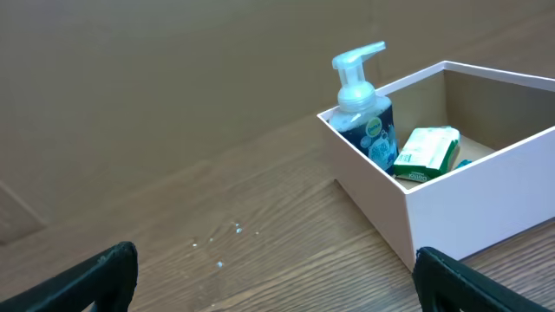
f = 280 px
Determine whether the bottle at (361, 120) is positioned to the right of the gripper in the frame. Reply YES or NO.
YES

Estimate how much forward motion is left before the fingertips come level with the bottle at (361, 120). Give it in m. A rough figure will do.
0.23

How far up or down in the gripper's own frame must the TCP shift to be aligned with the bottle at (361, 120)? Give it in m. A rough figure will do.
down by 0.03

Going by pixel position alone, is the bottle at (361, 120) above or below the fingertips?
above

